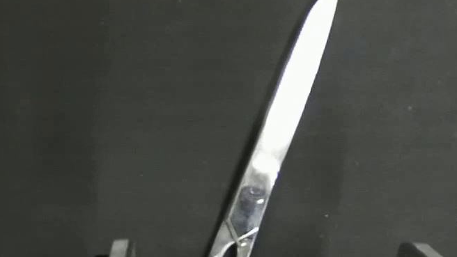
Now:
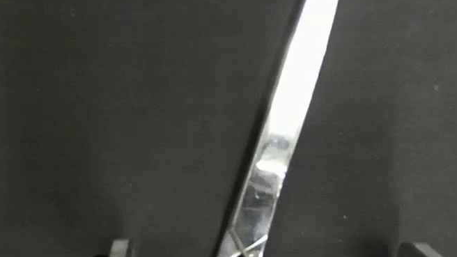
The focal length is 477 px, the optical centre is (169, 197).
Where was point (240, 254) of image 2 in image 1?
[234, 243]
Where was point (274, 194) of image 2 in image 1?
[266, 191]
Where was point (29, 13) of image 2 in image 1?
[63, 19]
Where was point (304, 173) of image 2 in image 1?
[293, 175]
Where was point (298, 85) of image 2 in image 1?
[292, 97]
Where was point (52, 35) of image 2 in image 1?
[81, 39]
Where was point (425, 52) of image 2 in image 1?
[402, 76]
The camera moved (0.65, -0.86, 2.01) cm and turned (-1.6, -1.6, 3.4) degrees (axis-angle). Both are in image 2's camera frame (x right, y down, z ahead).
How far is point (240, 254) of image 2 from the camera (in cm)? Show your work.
Match in image 1: (234, 243)
Lens distortion: small
Corrected for the turn = (234, 243) rotated by (1.6, 1.6, -3.4) degrees = (250, 225)
Shift in y = 225 − 254 = -29 px
Pixels from centre = 225 − 197 = 28 px
Depth = (focal length × move down − pixels from centre × move ahead) ÷ shift = (477 × (-0.86) − 28 × 2.01) ÷ (-29) = (-410.22 − 56.28) ÷ (-29) = -466.5 ÷ (-29) = 16.1 cm
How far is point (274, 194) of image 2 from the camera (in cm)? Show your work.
Match in image 1: (266, 191)
Lens distortion: small
Corrected for the turn = (266, 191) rotated by (1.6, 1.6, -3.4) degrees = (279, 171)
Shift in y = 171 − 194 = -23 px
Pixels from centre = 171 − 197 = -26 px
Depth = (focal length × move down − pixels from centre × move ahead) ÷ shift = (477 × (-0.86) − (-26) × 2.01) ÷ (-23) = (-410.22 − (-52.26)) ÷ (-23) = -357.96 ÷ (-23) = 15.6 cm
